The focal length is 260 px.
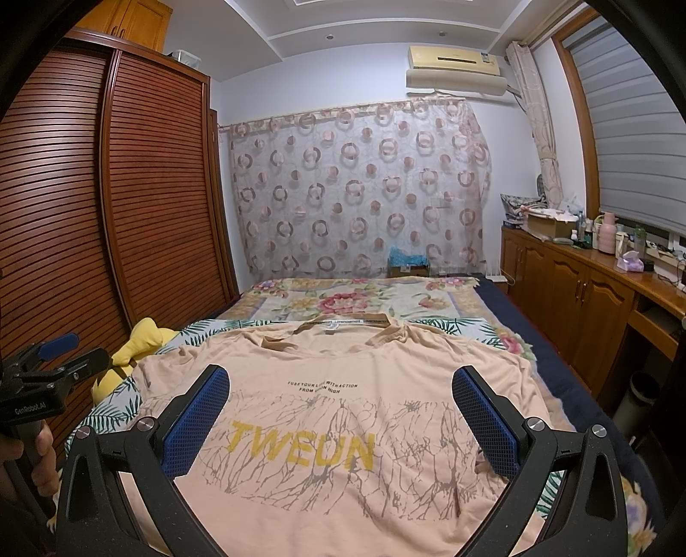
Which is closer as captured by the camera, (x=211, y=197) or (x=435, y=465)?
(x=435, y=465)

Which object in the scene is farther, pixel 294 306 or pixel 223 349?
pixel 294 306

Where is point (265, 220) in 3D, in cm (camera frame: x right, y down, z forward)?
(-68.4, -64.5, 226.2)

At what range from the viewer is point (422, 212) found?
2052 millimetres

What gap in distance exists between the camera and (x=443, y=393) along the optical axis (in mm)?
313

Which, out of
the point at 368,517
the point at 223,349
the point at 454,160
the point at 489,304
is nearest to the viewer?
the point at 368,517

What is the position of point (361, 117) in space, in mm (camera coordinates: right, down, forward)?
(173, -1466, 1859)

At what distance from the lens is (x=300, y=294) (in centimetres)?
147.9

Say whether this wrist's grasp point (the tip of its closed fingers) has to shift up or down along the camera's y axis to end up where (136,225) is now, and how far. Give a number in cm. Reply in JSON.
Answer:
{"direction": "up", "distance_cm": 30.5}

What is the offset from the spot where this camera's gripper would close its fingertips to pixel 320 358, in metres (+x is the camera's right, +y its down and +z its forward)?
(-0.035, 0.072, 0.294)

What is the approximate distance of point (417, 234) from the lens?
2.114 m

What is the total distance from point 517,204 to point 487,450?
2.316 m

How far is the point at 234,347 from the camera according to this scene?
0.472 meters

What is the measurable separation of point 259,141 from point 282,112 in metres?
0.336

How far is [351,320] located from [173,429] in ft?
1.555

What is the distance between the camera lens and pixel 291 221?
2233mm

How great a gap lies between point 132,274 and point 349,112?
2.004m

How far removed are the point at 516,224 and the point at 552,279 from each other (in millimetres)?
704

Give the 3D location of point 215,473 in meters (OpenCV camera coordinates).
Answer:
(-0.138, 0.199, 0.215)

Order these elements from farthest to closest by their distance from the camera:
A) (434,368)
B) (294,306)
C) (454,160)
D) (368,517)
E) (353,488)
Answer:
1. (454,160)
2. (294,306)
3. (434,368)
4. (353,488)
5. (368,517)

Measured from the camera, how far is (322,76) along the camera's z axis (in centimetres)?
176.7

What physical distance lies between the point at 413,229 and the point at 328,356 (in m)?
1.902

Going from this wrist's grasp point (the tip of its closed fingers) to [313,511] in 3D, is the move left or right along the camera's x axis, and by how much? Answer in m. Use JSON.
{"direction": "left", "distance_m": 0.026}

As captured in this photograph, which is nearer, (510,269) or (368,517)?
(368,517)

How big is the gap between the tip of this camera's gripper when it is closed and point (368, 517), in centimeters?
17.0

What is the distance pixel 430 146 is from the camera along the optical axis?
185.6 cm

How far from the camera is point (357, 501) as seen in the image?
18.8cm
